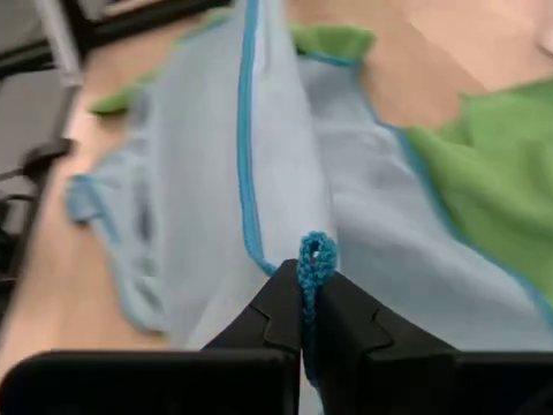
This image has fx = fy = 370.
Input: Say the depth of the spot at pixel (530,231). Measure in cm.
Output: 20.1
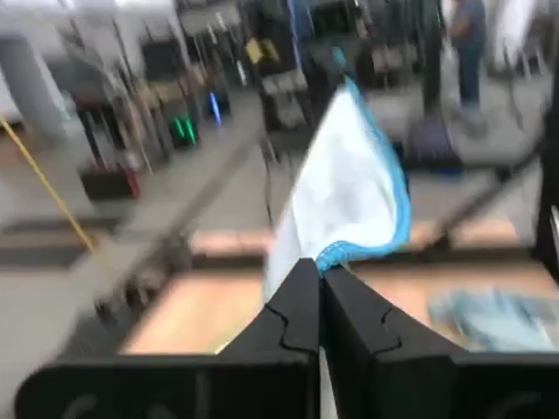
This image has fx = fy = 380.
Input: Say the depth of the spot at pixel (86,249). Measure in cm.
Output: 293.9
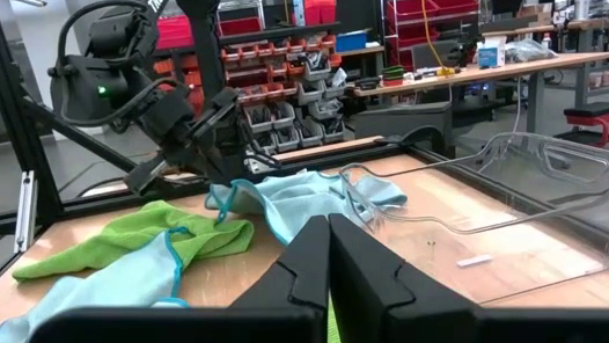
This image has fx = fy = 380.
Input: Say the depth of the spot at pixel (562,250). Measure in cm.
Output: 41.5
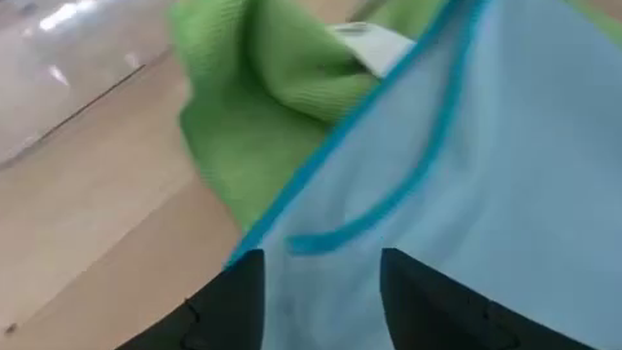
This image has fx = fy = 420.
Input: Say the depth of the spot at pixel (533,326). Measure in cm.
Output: 6.7
